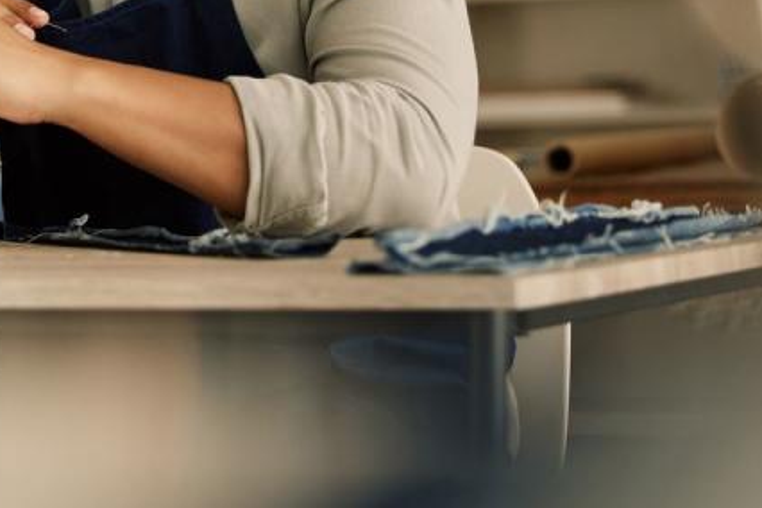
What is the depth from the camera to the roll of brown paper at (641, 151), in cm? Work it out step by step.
Edge pixels: (541, 160), (718, 144)
Real size parallel to the image plane ≈ 16.9 cm
Size in pixels = √((718 - 541)² + (160 - 144)²) = 178 px
Focal length ≈ 4330 px
Distance from the camera = focal length × real size / size in pixels = 4330 × 16.9 / 178 = 411.1 cm
